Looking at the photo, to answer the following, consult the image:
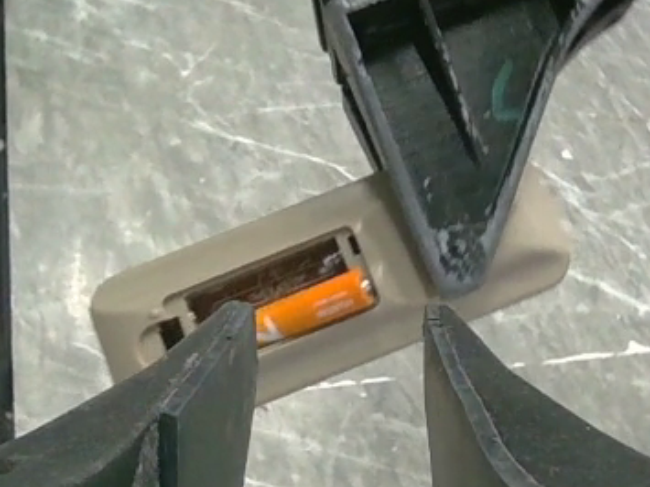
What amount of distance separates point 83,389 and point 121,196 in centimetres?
12.8

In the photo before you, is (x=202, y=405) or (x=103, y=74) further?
(x=103, y=74)

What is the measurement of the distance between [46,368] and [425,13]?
31.4 centimetres

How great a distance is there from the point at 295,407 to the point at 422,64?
29.3 cm

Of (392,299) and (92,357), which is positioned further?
(92,357)

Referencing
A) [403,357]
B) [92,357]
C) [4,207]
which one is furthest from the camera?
[403,357]

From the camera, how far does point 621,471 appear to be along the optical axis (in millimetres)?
72

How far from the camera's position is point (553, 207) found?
0.220m

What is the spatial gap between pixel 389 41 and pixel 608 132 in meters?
0.543

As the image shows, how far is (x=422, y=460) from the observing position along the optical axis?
0.472 m

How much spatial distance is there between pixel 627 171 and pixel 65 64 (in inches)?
18.17

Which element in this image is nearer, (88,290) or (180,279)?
(180,279)

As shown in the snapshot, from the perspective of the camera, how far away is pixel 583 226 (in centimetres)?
62.2

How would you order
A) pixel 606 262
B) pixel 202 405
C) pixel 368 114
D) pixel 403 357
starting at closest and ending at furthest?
pixel 202 405
pixel 368 114
pixel 403 357
pixel 606 262

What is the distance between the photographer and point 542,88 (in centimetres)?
20.6

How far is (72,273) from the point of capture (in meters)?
0.465

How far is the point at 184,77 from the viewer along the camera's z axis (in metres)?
0.571

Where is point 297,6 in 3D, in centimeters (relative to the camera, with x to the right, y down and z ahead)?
(-2.2, -19.5, 65.1)

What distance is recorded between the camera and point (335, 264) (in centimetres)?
22.0

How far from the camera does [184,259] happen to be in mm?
222

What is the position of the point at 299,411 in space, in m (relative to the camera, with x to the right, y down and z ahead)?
(-0.014, 0.097, 0.464)

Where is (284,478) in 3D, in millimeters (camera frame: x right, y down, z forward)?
(-21, 129, 440)

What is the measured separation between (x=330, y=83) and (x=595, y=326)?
27.1 cm
